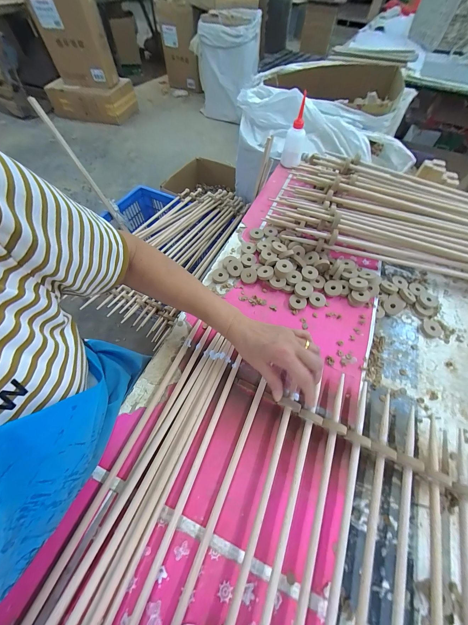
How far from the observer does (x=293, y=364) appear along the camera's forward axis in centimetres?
30.9

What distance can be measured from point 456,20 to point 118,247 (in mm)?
2011

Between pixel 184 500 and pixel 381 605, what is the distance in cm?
25.9

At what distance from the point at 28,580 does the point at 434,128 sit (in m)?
2.383

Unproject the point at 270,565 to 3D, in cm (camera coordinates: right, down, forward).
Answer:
(4.5, 30.6, 28.4)

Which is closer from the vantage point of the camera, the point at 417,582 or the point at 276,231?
the point at 417,582

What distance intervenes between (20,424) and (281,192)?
2.237 ft

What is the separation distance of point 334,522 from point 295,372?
20.5 centimetres

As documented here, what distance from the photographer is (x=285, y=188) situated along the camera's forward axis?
629 mm

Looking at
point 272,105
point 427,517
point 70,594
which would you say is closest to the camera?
point 70,594

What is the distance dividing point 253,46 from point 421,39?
113.5cm

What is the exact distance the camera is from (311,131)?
27.54 inches

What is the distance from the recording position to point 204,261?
842 mm

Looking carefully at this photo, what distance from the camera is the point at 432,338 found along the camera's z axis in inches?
17.06

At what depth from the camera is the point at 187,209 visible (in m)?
0.981

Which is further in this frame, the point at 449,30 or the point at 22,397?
the point at 449,30

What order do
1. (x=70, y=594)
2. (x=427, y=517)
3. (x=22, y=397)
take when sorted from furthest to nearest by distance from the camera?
1. (x=427, y=517)
2. (x=70, y=594)
3. (x=22, y=397)

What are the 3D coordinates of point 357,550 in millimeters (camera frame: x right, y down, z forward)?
(157, 301, 295)

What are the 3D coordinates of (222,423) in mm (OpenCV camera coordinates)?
(-17, 171, 356)

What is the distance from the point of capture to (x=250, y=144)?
76.2cm

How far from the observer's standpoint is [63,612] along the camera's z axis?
26.0 cm

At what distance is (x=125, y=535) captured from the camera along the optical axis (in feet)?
0.957

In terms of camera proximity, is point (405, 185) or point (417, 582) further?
point (405, 185)
